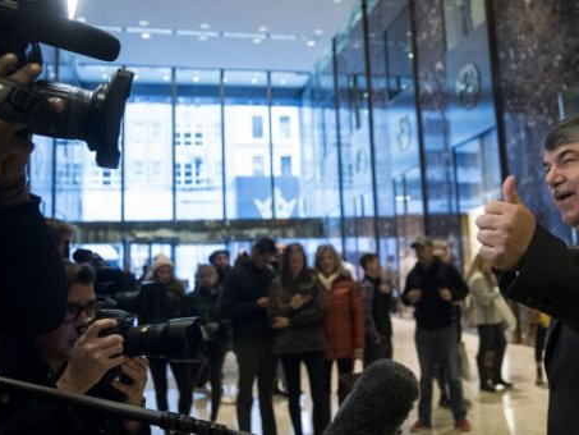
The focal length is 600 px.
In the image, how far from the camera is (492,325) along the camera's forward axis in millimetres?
5726

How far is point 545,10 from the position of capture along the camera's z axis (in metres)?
6.07

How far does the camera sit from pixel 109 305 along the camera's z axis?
5.19ft

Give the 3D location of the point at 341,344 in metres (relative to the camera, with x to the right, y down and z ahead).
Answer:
(0.40, 0.97, 4.59)

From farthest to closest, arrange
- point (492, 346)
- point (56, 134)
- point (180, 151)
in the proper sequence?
point (180, 151) > point (492, 346) > point (56, 134)

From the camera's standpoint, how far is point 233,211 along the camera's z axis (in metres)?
17.9

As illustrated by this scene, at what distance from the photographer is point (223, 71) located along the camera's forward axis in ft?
59.0

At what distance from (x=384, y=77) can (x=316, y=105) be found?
5.58 m

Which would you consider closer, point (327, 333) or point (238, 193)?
point (327, 333)

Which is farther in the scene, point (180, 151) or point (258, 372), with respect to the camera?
point (180, 151)

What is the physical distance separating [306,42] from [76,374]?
15087 millimetres

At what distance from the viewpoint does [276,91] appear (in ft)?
61.5

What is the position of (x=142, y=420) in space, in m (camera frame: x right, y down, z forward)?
(-0.26, 0.36, 1.08)

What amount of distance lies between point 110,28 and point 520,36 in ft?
35.4

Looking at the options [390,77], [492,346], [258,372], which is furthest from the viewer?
[390,77]

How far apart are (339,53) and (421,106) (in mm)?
5554

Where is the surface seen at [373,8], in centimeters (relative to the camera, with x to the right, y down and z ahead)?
(172, -425, 1214)

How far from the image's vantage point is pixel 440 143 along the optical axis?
30.3 feet

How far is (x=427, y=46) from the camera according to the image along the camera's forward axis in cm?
948

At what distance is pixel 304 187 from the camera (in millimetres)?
18068

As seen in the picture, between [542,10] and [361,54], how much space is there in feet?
23.6

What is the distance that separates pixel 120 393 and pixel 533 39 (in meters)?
6.21

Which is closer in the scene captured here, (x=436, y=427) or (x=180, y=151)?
(x=436, y=427)
